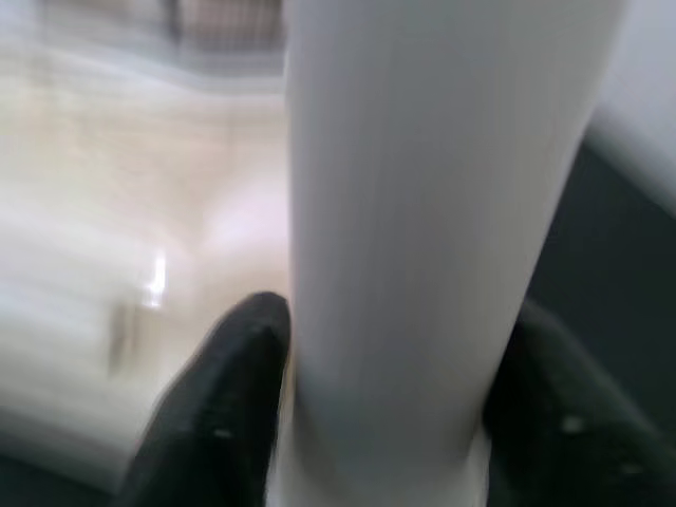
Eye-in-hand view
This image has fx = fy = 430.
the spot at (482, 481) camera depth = 78 millimetres
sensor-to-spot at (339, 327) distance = 61 millimetres
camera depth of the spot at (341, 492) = 79 millimetres
